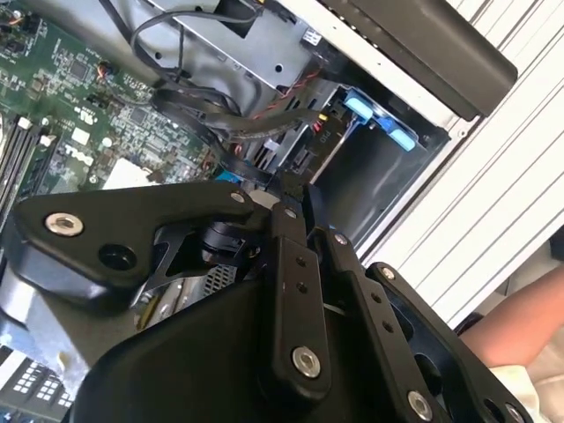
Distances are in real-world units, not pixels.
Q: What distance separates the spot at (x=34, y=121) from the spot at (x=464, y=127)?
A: ~34.3 cm
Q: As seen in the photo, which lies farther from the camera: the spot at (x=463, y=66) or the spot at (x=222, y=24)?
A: the spot at (x=222, y=24)
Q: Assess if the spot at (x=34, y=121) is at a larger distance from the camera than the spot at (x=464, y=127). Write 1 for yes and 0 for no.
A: 1
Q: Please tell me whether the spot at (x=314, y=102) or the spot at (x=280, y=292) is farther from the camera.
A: the spot at (x=314, y=102)
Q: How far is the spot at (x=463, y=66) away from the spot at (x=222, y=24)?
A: ~14.5 cm
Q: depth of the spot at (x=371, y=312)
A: ~8.5 cm
